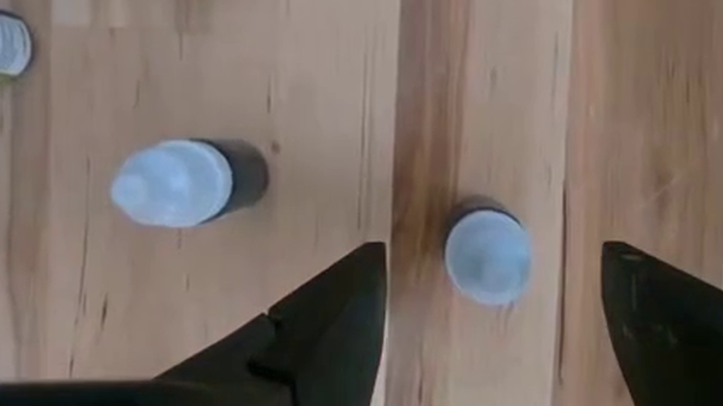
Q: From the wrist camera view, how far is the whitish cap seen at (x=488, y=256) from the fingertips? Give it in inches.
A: 0.1 in
